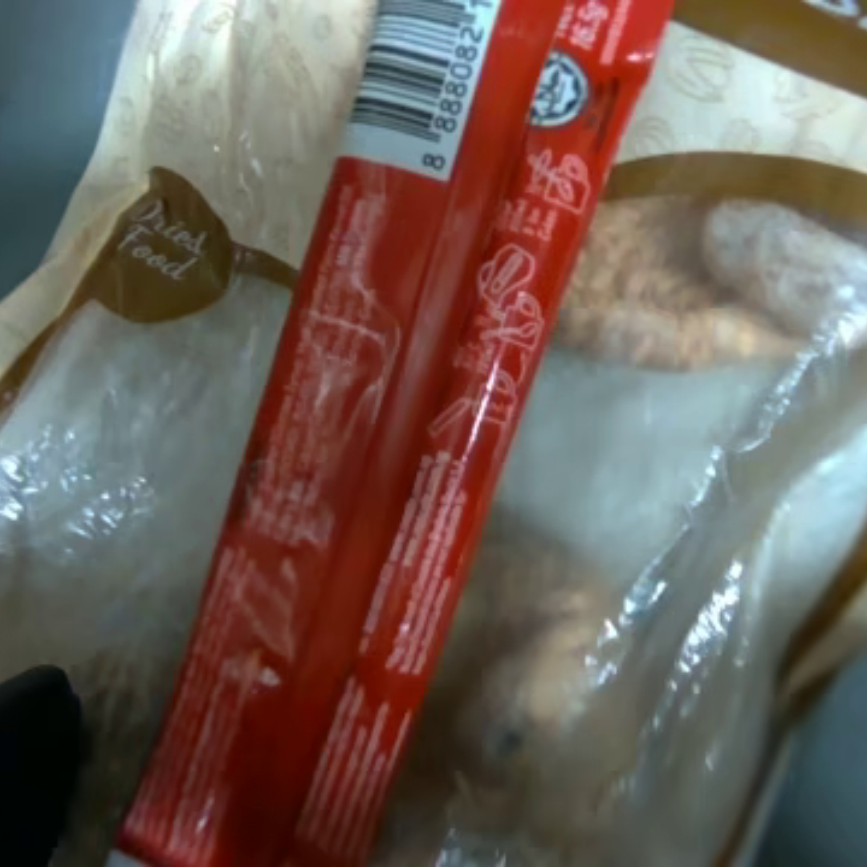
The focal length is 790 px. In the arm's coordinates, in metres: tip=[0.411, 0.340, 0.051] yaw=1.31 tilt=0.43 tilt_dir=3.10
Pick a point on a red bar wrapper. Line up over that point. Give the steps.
Red bar wrapper: at (258, 641)
Spot straight below the gripper: (476, 713)
Gap right in the image ~ -0.021 m
Gap up in the image ~ 0.013 m
Image right, in the arm's axes = (cos(yaw), sin(yaw)) = (cos(1.31), sin(1.31)) = (0.258, 0.966)
Image up, in the arm's axes = (-sin(yaw), cos(yaw)) = (-0.966, 0.258)
Move = gap right * image right + gap up * image up = -0.021 * (0.258, 0.966) + 0.013 * (-0.966, 0.258) = (-0.018, -0.017) m
Goal = tip + move = (0.411, 0.340) + (-0.018, -0.017) = (0.393, 0.323) m
Distance to move = sqrt((-0.018)**2 + (-0.017)**2) = 0.025 m
Lined up before the move (within 0.02 m)? 0.025 >= 0.02, so no
